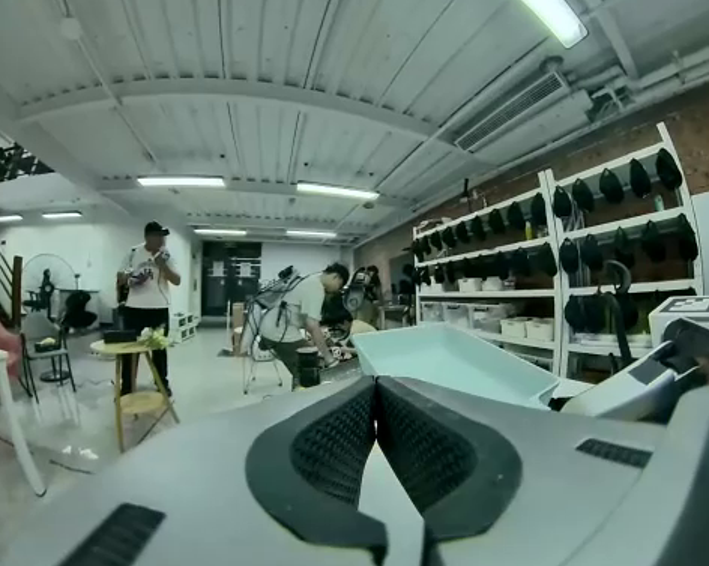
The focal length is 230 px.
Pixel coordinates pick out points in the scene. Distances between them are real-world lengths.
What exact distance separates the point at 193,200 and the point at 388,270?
4436 millimetres

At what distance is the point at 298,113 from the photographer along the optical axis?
2068 millimetres

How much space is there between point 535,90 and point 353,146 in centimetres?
218.4

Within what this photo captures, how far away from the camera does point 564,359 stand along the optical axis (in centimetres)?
136.3

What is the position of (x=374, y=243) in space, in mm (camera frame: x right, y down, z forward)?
(501, -975, 5584)

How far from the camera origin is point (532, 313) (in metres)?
2.121

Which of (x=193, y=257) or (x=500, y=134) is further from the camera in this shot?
(x=193, y=257)

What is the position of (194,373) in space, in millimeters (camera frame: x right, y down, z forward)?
(-2201, 1260, 2723)

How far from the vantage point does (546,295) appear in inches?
61.00

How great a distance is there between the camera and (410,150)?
2776 millimetres

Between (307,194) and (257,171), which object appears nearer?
(257,171)

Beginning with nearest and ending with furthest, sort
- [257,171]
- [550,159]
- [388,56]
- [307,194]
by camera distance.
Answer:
1. [388,56]
2. [550,159]
3. [257,171]
4. [307,194]

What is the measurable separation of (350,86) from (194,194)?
362.4 cm

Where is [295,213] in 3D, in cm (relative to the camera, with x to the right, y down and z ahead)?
(-139.5, -159.5, 508.4)

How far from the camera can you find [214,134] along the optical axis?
7.354ft

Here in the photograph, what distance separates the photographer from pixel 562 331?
1395mm

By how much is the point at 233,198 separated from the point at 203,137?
1936 millimetres

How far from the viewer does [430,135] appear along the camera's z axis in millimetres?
2170

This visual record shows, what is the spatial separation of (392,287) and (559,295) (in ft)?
11.279

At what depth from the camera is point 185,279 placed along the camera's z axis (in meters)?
4.819

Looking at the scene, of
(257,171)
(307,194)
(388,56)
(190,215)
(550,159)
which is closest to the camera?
(388,56)

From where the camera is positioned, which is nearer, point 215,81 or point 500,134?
point 215,81

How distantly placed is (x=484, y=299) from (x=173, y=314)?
233.35 inches
